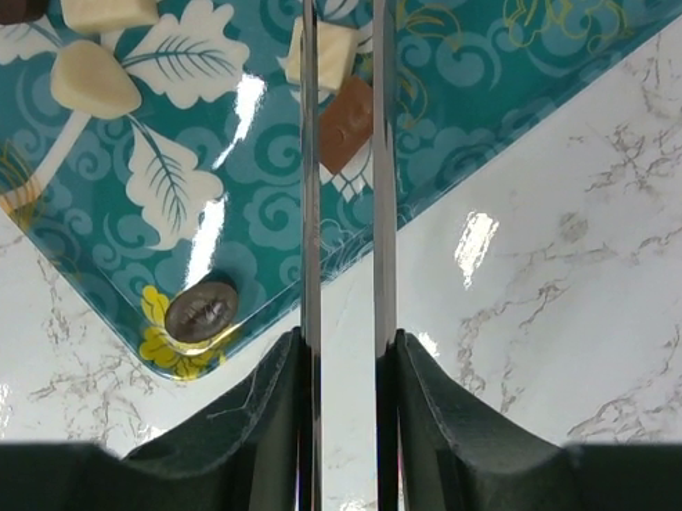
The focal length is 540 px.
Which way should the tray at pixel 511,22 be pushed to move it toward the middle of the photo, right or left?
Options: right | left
left
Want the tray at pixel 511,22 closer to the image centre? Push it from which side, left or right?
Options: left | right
right
